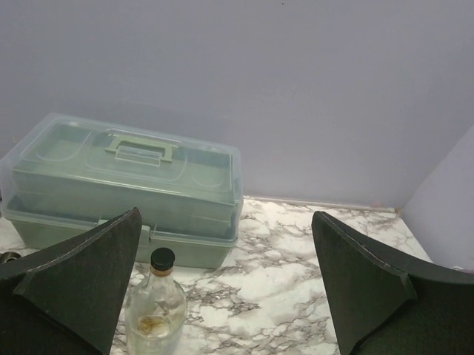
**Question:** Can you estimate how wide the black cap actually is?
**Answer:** ~0.027 meters

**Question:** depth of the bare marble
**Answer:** ~0.604 meters

